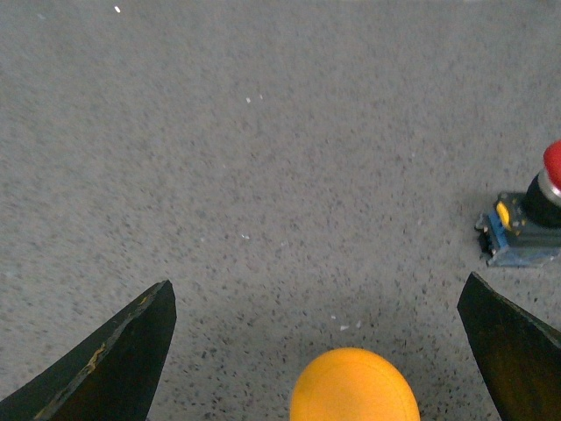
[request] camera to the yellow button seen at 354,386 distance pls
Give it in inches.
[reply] 4.1 inches
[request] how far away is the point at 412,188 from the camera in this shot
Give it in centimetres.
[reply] 24.1 centimetres
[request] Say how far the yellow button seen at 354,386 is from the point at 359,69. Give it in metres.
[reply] 0.292 metres
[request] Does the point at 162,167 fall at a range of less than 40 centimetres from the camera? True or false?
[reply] true
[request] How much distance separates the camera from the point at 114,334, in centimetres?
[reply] 7.4 centimetres
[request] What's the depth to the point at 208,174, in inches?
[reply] 9.8 inches
